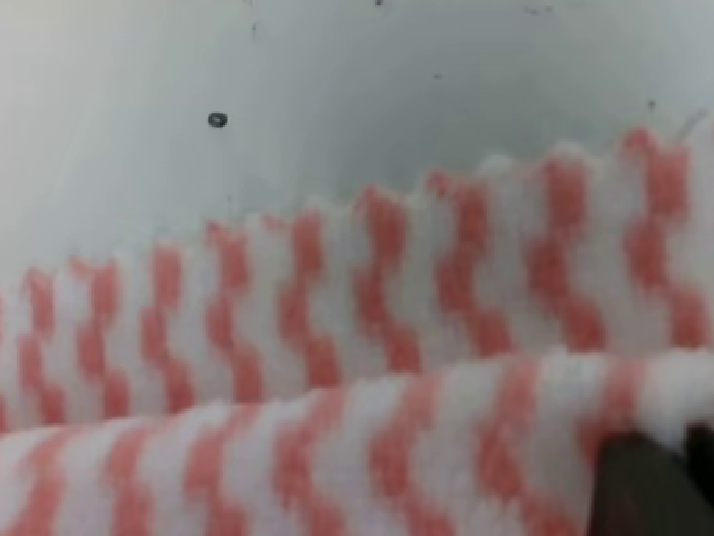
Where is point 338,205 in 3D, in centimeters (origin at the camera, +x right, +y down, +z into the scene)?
(-0.3, -1.1, 16.7)

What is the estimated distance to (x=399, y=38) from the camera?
16.8 centimetres

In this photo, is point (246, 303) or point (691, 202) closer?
point (691, 202)

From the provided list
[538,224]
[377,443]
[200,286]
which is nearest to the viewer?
[377,443]

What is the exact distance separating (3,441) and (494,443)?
0.097m

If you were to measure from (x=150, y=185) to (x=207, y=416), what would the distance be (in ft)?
0.167

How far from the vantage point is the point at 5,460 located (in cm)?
16.3

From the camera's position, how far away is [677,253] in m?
0.145

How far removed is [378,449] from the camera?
0.130 meters

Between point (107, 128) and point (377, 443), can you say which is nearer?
point (377, 443)

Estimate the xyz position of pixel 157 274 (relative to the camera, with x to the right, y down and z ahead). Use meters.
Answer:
(-0.038, 0.001, 0.178)

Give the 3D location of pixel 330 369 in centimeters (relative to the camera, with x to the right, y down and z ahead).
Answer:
(-0.5, 1.8, 16.3)

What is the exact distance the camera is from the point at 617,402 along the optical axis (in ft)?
0.372

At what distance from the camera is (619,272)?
0.480 feet

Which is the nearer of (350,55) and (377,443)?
(377,443)

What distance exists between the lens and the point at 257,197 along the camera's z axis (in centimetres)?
17.4

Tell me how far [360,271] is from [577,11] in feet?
0.178

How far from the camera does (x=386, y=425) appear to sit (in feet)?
0.432

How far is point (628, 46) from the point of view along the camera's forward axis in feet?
0.507

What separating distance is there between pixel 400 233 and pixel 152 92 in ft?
0.197

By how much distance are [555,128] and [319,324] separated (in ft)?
0.165

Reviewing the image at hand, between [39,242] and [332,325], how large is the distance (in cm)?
6.7

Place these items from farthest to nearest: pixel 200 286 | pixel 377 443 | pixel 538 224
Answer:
pixel 200 286 > pixel 538 224 > pixel 377 443
